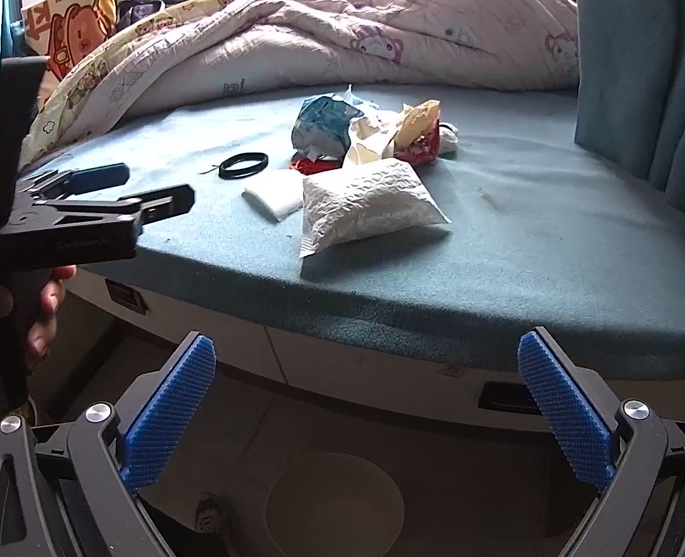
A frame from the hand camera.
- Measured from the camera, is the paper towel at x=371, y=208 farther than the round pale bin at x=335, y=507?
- nope
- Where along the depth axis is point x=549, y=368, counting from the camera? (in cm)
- The camera sees point x=549, y=368 at a depth of 9.0 centimetres.
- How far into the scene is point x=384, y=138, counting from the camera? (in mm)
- In camera coordinates, point x=384, y=138 has a depth of 295 millimetres.
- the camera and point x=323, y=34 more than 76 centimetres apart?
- nope
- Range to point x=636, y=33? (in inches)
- Along the camera's viewing axis, point x=636, y=33 is 8.7 inches out.
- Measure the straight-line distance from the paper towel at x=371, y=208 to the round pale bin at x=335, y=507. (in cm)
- A string stretched from the paper towel at x=371, y=208 to the round pale bin at x=335, y=507 would measure 77.1 centimetres.
